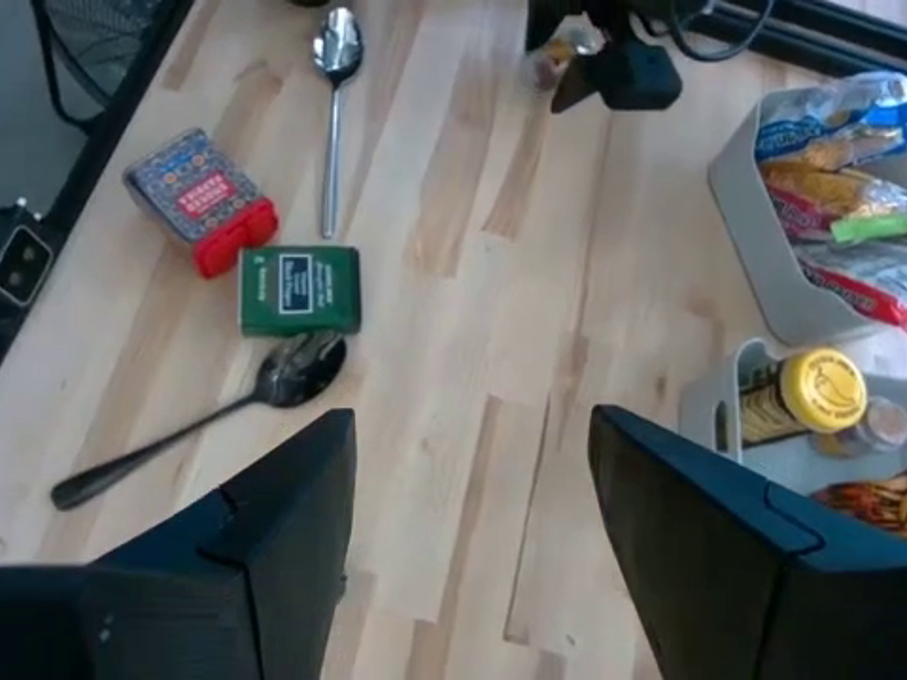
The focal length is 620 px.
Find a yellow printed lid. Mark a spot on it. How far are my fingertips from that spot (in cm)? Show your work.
Where the fingertips would meet: pixel (487, 441), depth ≈ 10.9 cm
Yellow printed lid: pixel (822, 388), depth ≈ 35.7 cm
Ahead = object depth − fingertip depth = 35.7 − 10.9 = 24.8 cm
Right of the fingertips ≈ 22.0 cm
Down from the fingertips ≈ 1.2 cm
Straight-line distance = √(ahead² + right² + down²) = √(24.8² + 22.0² + 1.2²) = 33.2 cm
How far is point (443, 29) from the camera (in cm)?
55.0
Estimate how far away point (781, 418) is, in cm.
37.3
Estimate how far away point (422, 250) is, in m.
0.473
